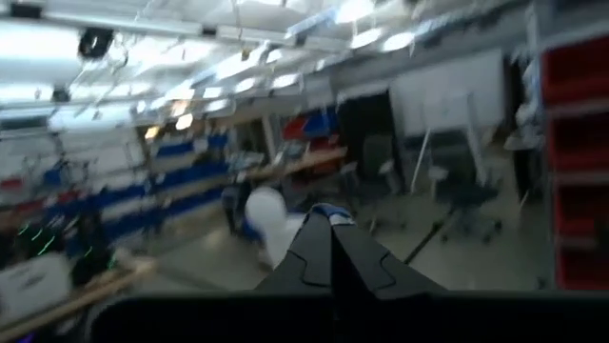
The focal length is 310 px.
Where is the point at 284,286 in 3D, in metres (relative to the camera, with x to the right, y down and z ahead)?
(-0.004, 0.021, 0.059)

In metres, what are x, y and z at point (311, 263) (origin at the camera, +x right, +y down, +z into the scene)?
(0.001, 0.020, 0.069)

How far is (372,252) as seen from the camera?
0.075 meters

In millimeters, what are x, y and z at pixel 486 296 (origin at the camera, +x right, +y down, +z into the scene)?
(21, 14, 36)

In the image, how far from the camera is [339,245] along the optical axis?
82 mm

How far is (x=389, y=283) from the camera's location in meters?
0.061

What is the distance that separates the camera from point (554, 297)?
36 mm

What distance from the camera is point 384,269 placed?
0.067 meters

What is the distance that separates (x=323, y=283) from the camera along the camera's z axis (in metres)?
0.061

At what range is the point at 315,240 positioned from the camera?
82 mm

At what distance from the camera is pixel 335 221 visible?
0.097 metres

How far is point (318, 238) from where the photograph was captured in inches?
3.28
